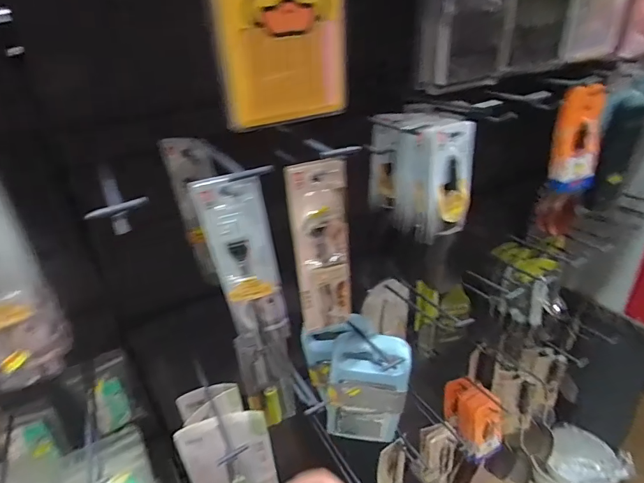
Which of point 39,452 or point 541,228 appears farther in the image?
point 541,228

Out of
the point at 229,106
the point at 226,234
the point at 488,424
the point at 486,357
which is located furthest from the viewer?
the point at 486,357

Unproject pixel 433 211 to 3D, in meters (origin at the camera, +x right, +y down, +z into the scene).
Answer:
(0.147, -0.039, 0.550)

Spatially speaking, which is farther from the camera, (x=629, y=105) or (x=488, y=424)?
(x=488, y=424)

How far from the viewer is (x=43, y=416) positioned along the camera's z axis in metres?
0.57

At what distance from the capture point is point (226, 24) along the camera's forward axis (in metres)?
0.36

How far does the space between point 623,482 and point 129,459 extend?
53.13 inches

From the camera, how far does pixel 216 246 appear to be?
468 mm

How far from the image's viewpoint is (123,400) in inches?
26.49

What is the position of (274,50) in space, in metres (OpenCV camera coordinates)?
(-0.043, -0.174, 0.379)

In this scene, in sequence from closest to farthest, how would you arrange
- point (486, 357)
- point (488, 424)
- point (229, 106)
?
point (229, 106)
point (488, 424)
point (486, 357)

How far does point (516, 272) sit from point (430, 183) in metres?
0.37

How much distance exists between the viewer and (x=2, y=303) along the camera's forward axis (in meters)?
0.35

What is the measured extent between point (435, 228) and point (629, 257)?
2.561 ft

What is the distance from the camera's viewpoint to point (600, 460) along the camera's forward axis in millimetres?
1272

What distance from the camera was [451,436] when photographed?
0.85 metres

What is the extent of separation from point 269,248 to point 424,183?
216 millimetres

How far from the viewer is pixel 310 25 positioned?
0.38 meters

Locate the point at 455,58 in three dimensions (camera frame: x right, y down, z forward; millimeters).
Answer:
(158, -215, 492)

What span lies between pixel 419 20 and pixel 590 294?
3.544ft

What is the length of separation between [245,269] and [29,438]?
16.13 inches

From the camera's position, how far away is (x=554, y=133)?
68.8 cm

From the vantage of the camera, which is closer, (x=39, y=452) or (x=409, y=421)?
(x=39, y=452)
